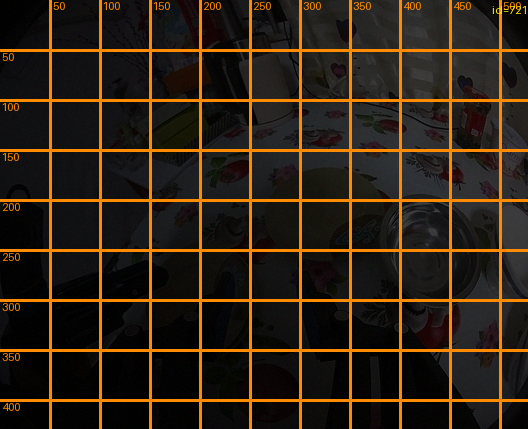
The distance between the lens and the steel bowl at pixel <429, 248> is 177 millimeters.
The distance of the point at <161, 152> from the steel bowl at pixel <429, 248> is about 645 millimeters.
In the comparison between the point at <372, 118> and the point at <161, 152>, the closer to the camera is the point at <372, 118>.
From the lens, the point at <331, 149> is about 329 millimeters away.
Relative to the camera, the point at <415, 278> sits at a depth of 166 millimeters.
